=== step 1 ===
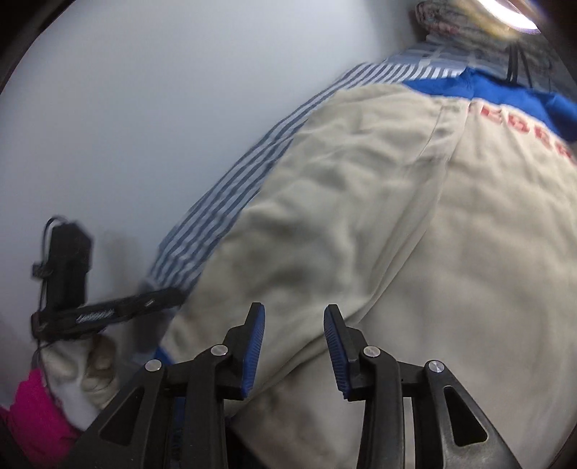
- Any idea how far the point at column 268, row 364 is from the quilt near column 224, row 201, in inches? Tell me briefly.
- Roughly 8.7 inches.
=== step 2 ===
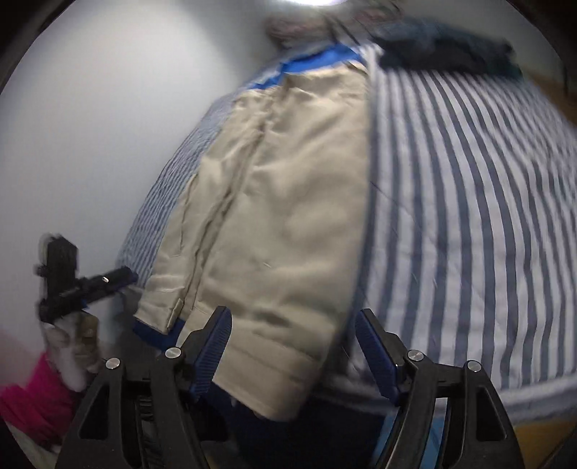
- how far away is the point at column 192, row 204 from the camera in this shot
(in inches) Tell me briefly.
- 12.0 inches or so.
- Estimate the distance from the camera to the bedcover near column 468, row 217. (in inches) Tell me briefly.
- Close to 4.8 inches.
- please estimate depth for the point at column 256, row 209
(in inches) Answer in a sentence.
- I'd say 8.4 inches.
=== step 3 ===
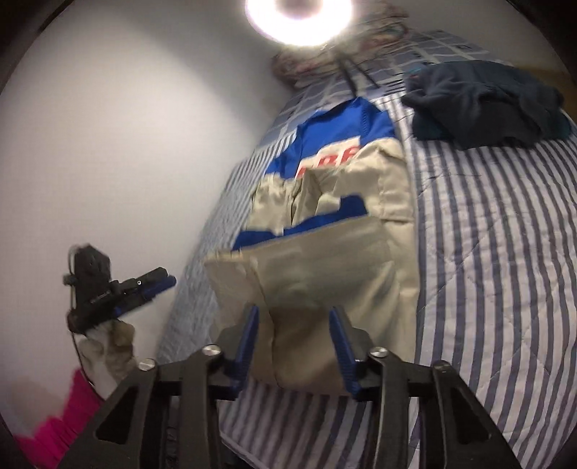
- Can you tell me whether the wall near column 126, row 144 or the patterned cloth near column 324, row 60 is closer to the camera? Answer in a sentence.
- The wall is nearer the lens.
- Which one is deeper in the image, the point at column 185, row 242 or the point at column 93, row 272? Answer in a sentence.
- The point at column 185, row 242 lies farther out.
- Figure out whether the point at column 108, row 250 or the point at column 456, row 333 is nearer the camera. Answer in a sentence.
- The point at column 456, row 333 is nearer the lens.
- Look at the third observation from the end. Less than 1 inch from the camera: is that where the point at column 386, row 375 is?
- no
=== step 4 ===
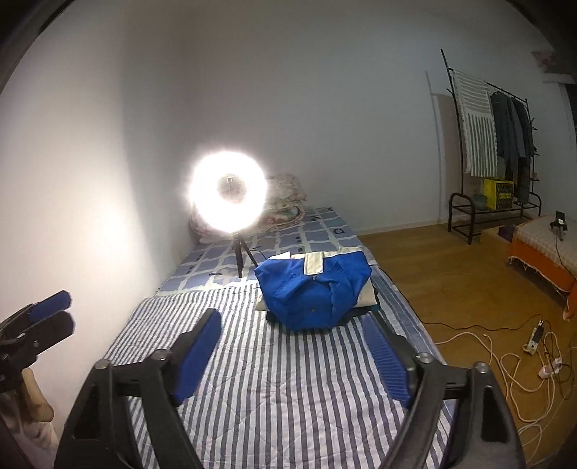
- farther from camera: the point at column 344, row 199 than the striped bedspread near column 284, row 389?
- yes
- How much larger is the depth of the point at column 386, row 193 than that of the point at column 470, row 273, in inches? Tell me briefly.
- Estimated 27.0 inches.
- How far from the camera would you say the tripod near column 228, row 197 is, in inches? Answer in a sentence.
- I'd estimate 32.6 inches.
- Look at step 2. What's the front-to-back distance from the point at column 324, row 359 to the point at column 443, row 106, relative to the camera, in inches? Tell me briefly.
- Approximately 1.6 inches.
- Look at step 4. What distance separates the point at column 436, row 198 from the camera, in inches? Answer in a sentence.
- The camera is 66.8 inches from the point at column 436, row 198.
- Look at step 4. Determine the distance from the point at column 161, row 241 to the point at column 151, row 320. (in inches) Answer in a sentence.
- My estimate is 20.1 inches.
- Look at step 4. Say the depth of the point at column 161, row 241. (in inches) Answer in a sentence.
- Its depth is about 40.0 inches.
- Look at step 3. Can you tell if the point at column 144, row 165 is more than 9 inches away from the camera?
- yes
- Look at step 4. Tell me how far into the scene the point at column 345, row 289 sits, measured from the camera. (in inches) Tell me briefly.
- 19.8 inches.
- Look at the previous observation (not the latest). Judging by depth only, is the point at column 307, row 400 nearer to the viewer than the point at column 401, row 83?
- yes
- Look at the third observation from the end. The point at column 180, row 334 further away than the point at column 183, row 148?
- no
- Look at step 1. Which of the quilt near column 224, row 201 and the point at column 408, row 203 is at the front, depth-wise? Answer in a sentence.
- Pretty sure it's the point at column 408, row 203.
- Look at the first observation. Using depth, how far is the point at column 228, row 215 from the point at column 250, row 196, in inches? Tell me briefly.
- Roughly 1.5 inches in a straight line.
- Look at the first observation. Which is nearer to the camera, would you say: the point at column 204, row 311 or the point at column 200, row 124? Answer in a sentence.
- The point at column 204, row 311 is closest.
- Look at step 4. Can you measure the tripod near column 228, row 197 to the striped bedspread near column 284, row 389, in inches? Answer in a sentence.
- I get 27.3 inches.
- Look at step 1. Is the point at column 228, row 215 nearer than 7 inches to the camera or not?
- no
